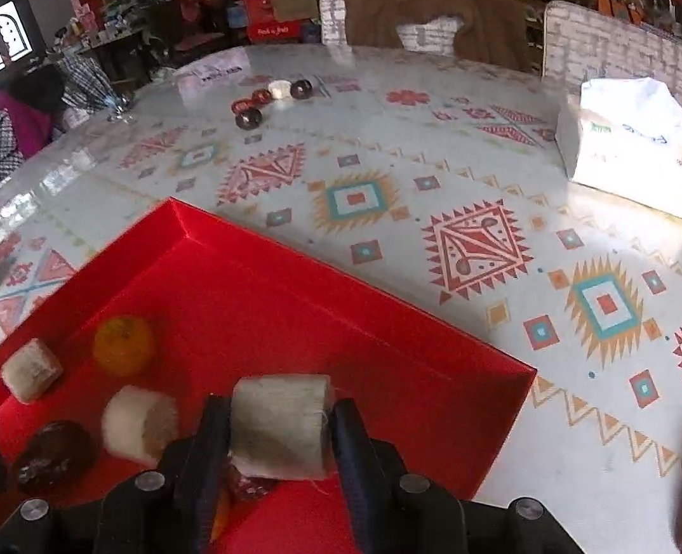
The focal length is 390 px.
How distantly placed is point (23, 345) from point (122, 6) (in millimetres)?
3971

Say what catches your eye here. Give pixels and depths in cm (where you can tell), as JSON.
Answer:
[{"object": "tray", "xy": [347, 327], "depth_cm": 19.2}, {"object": "tissue box", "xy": [633, 149]}]

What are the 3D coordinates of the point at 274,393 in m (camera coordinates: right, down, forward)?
(-0.020, 0.035, 0.112)

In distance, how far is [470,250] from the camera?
231 millimetres

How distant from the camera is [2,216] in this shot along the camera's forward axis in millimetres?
357

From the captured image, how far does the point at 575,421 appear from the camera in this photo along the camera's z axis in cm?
15.0

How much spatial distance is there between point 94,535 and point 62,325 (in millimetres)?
189

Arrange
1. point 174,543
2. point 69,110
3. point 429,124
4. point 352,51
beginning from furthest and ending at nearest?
1. point 69,110
2. point 352,51
3. point 429,124
4. point 174,543

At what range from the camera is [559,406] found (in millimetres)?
157

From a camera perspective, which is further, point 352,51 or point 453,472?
point 352,51

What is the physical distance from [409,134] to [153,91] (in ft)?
1.686

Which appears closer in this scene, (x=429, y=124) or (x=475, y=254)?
(x=475, y=254)

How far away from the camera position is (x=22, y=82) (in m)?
0.659

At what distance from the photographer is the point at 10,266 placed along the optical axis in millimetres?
274

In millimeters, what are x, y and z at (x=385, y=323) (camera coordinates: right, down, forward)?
(20, 21, 175)

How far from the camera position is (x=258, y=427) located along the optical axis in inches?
4.17

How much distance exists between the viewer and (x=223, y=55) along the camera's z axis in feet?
2.326

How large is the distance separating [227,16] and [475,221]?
3.626m
